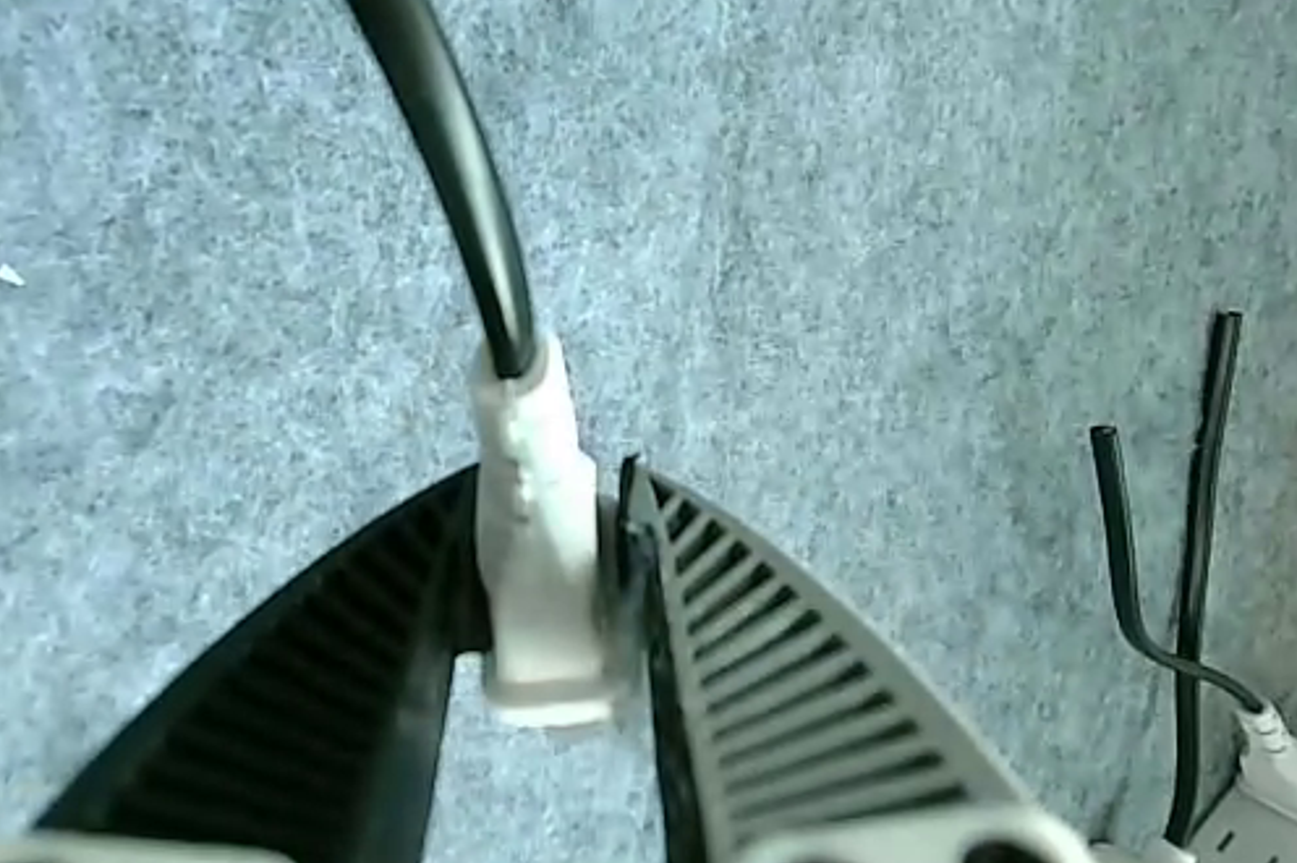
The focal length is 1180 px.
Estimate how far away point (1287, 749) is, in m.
0.31
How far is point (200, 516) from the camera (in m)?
0.16
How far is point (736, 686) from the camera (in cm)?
9.4
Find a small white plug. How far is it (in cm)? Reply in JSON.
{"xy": [534, 576], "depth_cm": 11.4}
